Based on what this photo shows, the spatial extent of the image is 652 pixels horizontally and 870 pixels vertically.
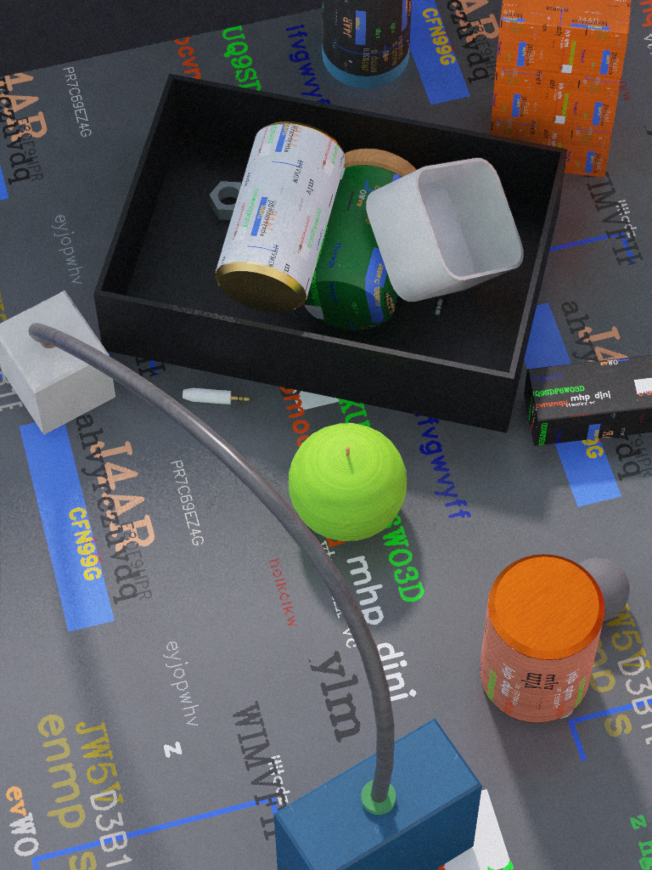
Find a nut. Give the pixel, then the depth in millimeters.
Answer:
(222,194), 1788 millimeters

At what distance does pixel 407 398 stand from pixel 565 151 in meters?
0.217

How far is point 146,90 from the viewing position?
1.849 metres

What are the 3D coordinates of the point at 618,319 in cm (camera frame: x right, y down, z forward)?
(21.4, -8.5, 174.4)

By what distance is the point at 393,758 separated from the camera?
4.590ft

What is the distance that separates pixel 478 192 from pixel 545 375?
0.152 m

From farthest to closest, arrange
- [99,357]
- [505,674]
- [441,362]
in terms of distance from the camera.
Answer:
[441,362] > [505,674] > [99,357]

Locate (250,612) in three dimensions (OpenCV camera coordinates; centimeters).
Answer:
(-5.1, 12.1, 162.8)

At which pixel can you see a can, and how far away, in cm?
(280, 217), 164.6 cm

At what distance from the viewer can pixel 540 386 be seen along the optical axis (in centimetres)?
167.3

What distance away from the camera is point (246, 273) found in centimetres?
163.8

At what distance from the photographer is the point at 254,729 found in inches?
62.40

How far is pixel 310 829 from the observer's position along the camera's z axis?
4.702ft

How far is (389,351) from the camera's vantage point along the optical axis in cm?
164.3

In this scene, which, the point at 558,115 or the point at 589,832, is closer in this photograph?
the point at 589,832

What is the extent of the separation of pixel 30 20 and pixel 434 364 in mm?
621

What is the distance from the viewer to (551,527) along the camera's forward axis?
65.31 inches

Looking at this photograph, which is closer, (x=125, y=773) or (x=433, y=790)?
(x=433, y=790)

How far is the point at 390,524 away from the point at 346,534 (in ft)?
0.180
